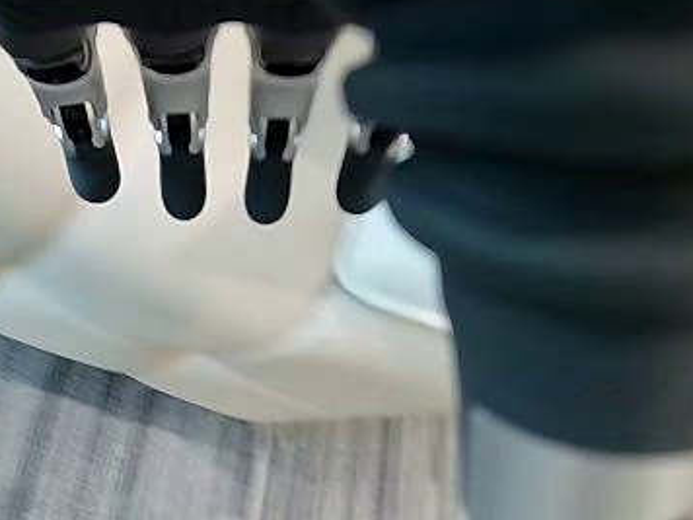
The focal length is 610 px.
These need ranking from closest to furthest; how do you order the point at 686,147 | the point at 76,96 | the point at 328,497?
the point at 686,147 < the point at 76,96 < the point at 328,497

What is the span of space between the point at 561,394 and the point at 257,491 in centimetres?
82.3

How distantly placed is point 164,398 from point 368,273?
15.85 inches

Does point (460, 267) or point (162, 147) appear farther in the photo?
point (162, 147)

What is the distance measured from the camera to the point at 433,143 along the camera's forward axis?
6.6cm

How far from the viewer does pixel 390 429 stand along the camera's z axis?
40.14 inches

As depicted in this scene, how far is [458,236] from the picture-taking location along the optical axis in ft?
0.214

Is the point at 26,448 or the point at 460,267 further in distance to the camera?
the point at 26,448

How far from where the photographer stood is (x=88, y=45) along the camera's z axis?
12.3cm

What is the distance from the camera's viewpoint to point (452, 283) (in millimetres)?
71

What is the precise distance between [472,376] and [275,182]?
128 mm

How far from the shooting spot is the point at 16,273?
454 millimetres

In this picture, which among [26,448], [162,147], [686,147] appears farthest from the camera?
[26,448]

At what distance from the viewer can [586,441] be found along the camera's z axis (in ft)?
0.221

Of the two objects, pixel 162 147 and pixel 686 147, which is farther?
pixel 162 147

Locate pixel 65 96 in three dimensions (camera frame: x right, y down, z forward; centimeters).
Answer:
(-6.4, -3.7, 13.6)

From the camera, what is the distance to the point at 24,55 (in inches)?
4.40

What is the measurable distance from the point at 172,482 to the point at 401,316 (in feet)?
1.390

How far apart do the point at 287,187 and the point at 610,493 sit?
0.143 meters

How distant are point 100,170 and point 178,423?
63.9 centimetres

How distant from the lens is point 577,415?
67 millimetres

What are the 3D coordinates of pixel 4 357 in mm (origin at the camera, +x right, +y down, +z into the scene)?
(-370, 105, 619)

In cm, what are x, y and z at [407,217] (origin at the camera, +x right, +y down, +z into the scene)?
(0.7, -0.5, 7.0)
